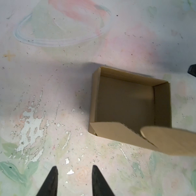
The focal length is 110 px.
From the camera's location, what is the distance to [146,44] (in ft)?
1.314

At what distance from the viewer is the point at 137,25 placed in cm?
40.1

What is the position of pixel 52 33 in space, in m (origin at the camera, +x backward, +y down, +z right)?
(-0.273, -0.152, -0.117)

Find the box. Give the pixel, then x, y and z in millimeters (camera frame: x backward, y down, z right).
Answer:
[128, 105], at (-328, 21, 79)

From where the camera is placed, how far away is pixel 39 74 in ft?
0.788

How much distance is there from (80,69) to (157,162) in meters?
0.320

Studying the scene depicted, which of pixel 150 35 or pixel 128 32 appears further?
pixel 150 35

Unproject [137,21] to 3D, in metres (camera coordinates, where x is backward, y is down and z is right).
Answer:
(-0.403, -0.222, 0.116)

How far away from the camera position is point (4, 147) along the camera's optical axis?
0.183 m

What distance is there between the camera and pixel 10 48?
0.731ft

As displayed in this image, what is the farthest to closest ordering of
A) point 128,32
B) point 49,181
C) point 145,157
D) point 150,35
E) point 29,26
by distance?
point 150,35 → point 128,32 → point 145,157 → point 29,26 → point 49,181

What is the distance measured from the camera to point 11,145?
189mm

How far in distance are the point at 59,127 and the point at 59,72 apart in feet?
0.407

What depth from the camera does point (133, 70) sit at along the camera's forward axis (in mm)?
360

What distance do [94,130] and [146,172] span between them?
194 millimetres

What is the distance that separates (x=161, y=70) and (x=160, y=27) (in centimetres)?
14.3

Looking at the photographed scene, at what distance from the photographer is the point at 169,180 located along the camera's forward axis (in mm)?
346

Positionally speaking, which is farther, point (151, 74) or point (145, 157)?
point (151, 74)
